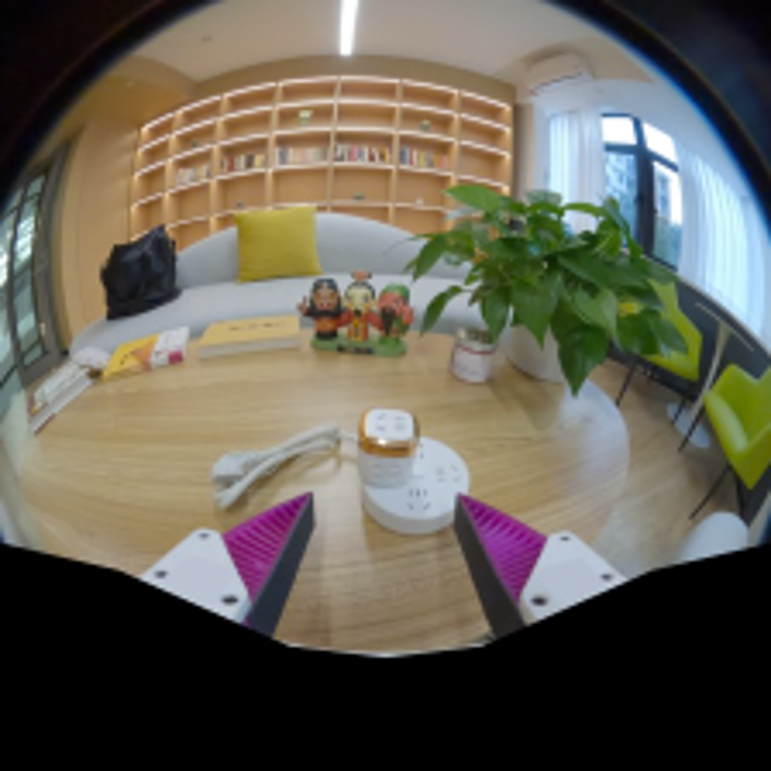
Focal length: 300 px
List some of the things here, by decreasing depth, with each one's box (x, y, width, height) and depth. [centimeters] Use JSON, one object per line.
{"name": "yellow cushion", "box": [234, 207, 90, 75], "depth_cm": 118.4}
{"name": "grey sofa", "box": [69, 213, 413, 142], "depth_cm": 110.0}
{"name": "yellow book", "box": [196, 317, 103, 41], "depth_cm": 52.9}
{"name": "colorful cartoon figurine", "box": [296, 279, 48, 72], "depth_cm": 50.4}
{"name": "colorful cartoon figurine", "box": [372, 282, 41, 73], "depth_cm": 50.3}
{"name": "colorful cartoon figurine", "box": [341, 272, 34, 76], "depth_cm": 49.7}
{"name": "yellow book", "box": [103, 327, 86, 55], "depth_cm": 46.4}
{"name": "glass candle jar", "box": [451, 327, 45, 55], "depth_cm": 44.1}
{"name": "green potted plant", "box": [406, 186, 282, 210], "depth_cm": 28.2}
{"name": "white power cord", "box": [210, 423, 145, 86], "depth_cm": 24.5}
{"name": "white round power strip", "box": [361, 437, 107, 97], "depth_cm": 23.8}

